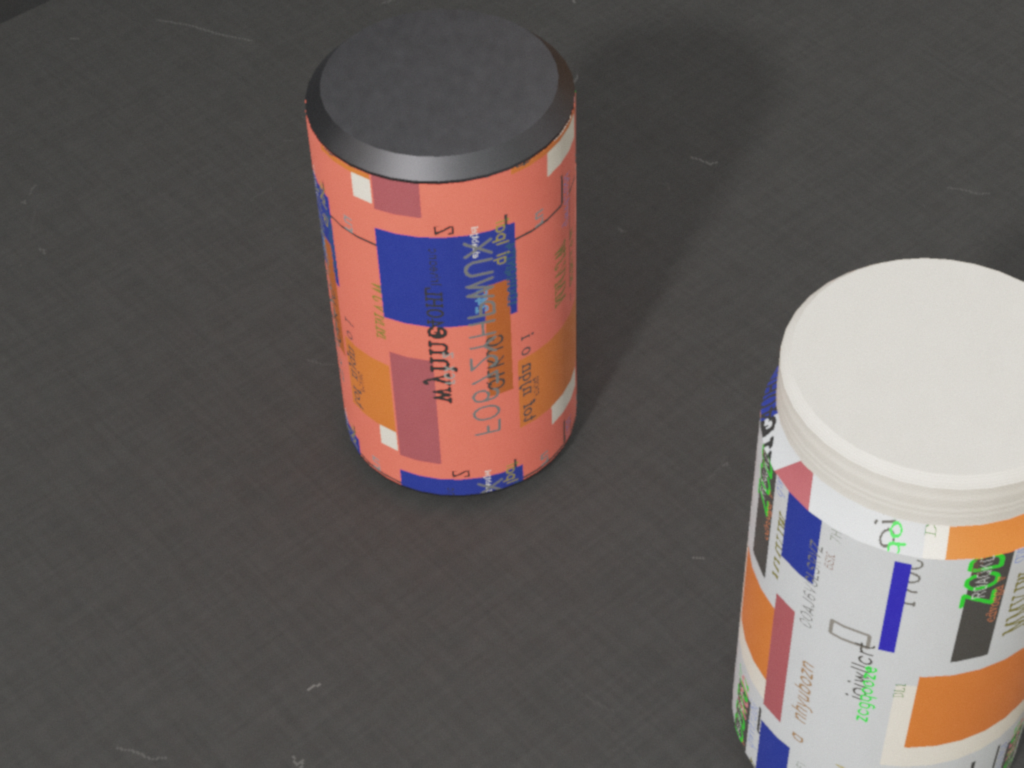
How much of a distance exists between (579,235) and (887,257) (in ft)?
0.32

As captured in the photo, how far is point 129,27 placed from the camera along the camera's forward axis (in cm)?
69.1

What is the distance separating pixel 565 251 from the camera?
0.49m

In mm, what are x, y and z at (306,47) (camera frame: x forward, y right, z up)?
(680, -73, 119)

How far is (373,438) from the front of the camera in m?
0.53

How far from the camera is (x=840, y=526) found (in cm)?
38.4

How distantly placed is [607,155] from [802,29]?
0.10 meters

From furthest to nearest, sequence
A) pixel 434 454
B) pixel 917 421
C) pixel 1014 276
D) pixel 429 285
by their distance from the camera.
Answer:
pixel 1014 276 → pixel 434 454 → pixel 429 285 → pixel 917 421

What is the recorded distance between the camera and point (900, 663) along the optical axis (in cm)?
40.4

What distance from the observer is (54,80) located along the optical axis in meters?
0.67

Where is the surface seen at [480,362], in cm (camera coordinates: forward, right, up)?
(49.3, -0.8, 0.6)

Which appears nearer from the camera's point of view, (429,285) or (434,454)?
(429,285)

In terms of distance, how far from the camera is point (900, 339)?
0.39m

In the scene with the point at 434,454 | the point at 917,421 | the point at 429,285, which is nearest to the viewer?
the point at 917,421

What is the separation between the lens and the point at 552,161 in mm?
462

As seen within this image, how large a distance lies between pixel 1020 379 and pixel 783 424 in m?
0.05

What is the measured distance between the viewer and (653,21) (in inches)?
26.99

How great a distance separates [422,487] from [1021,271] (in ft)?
0.66

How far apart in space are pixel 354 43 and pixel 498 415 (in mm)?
104

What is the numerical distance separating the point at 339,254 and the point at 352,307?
0.054 feet

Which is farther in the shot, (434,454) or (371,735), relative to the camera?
(434,454)

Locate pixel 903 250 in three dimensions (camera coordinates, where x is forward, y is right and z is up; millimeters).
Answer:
(600, 122, 42)
